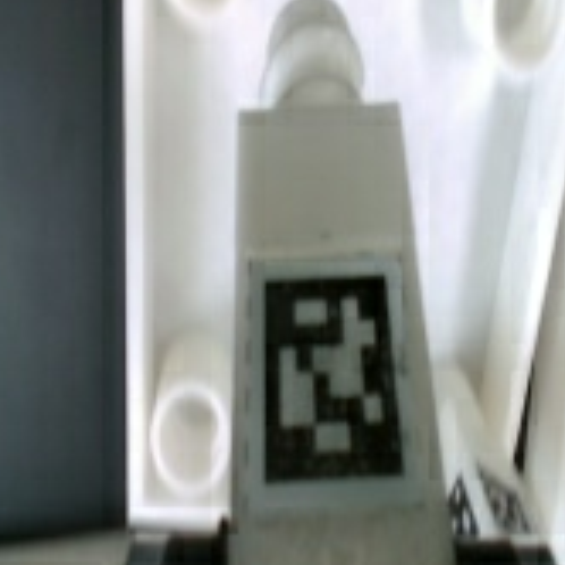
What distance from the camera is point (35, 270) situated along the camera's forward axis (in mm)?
232

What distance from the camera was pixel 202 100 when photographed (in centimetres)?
21.6

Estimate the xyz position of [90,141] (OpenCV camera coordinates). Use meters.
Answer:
(-0.077, -0.032, 0.220)

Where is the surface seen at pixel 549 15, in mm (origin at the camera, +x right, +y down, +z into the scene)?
(99, -56, 197)

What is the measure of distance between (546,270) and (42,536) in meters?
0.24

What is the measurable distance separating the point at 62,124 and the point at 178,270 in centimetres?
5.6

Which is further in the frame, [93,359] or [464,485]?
[93,359]

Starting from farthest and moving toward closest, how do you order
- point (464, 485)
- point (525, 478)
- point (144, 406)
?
point (525, 478), point (144, 406), point (464, 485)

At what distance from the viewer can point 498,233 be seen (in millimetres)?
236

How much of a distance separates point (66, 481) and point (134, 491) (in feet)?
0.17

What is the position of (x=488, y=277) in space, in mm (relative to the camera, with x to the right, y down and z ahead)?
(93, -1, 241)

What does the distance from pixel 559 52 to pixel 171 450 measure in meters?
0.18

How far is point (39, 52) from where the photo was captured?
0.690 ft

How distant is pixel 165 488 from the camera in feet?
0.75

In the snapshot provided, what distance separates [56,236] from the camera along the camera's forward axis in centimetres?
22.9

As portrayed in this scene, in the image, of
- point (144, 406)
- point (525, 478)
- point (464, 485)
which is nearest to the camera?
point (464, 485)

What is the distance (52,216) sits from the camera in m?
0.23

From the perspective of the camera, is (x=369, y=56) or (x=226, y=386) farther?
(x=226, y=386)

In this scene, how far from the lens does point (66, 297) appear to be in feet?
0.77

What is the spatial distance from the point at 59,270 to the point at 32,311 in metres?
0.02

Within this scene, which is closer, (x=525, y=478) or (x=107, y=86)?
(x=107, y=86)

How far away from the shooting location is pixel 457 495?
204mm

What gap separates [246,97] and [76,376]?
0.11 meters
